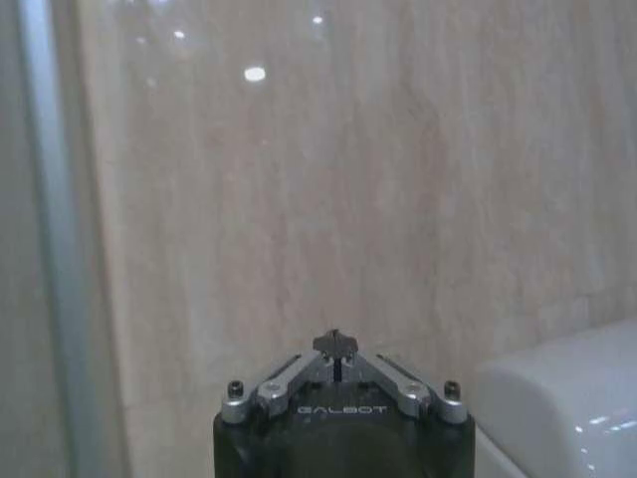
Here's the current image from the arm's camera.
The depth at the surface at (512, 150) is 39.2 cm.
The depth of the surface at (460, 128) is 38.5 cm.
distance from the surface at (92, 54) to the surface at (380, 122) is roughly 32.7 cm
